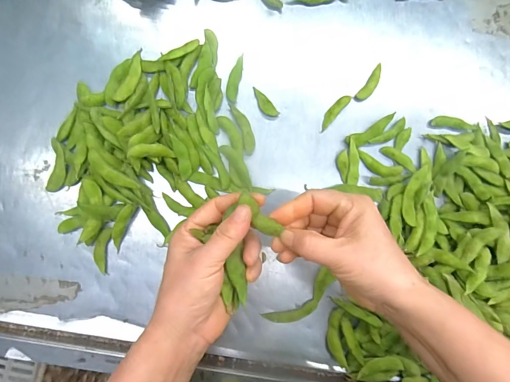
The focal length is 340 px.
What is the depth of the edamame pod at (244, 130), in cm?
40.9
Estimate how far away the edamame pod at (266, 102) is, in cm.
41.3
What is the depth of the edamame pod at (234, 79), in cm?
41.2
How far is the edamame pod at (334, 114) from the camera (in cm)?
41.9
